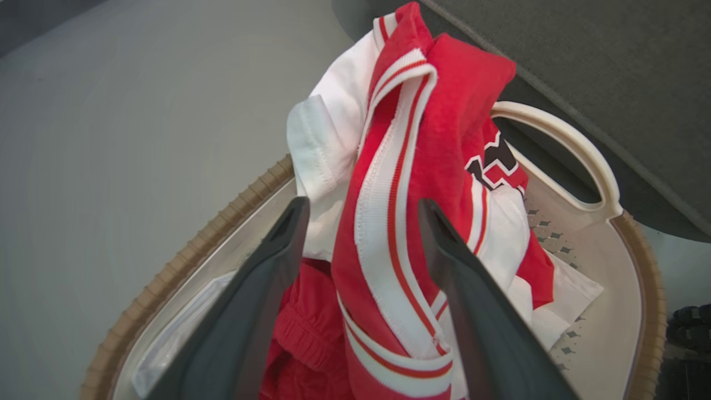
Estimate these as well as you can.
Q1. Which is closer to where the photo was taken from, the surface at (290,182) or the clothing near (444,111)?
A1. The clothing near (444,111)

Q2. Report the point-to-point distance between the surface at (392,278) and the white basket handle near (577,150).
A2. 0.145 meters

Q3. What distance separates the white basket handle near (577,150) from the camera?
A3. 0.163 meters

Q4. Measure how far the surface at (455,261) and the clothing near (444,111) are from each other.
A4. 0.071 meters

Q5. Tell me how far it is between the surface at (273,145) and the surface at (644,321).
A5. 0.348 meters

